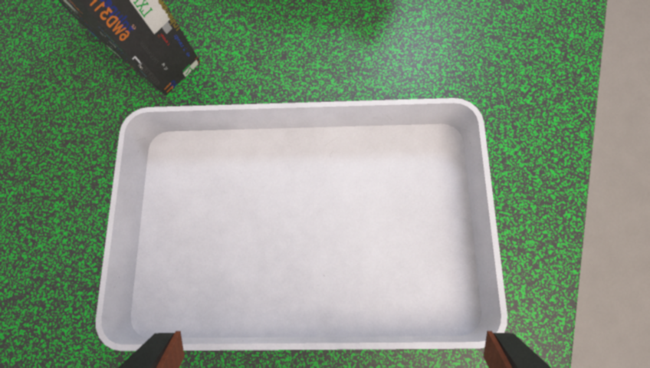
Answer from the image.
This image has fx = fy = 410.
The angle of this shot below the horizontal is 75 deg.
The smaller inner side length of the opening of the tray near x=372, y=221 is 11.5 cm.
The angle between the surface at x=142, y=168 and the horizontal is 90 deg.
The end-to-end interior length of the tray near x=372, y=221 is 18.3 cm.
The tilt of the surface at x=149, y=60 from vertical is 0 deg.
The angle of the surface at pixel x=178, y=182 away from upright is 90 deg.
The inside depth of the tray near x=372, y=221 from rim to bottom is 2.7 cm.
